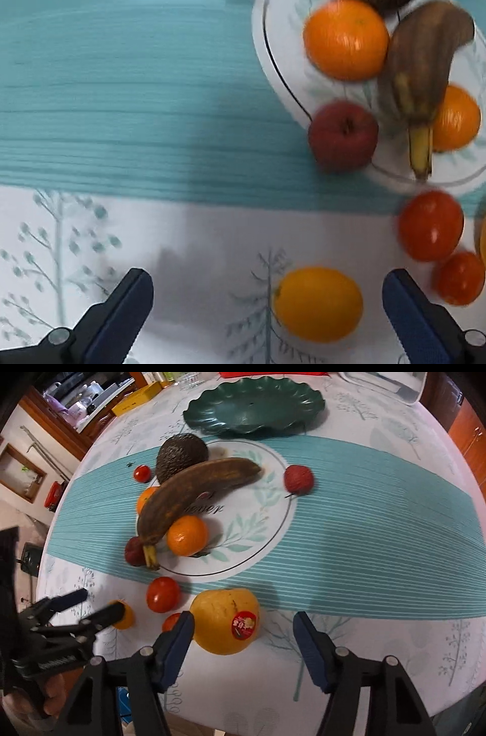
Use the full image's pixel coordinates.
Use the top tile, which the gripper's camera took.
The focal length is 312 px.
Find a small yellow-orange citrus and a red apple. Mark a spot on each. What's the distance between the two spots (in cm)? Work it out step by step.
Small yellow-orange citrus: pixel (316, 303), depth ≈ 11.0 cm
Red apple: pixel (342, 134), depth ≈ 12.5 cm
Difference in the image plane ≈ 6.7 cm
Depth difference = 12.5 - 11.0 = 1.5 cm
Straight-line distance = √(difference in the image plane² + depth difference²) = √(6.7² + 1.5²) = 6.9 cm
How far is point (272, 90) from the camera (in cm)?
15.4
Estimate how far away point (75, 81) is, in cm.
14.1
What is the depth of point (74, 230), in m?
0.127
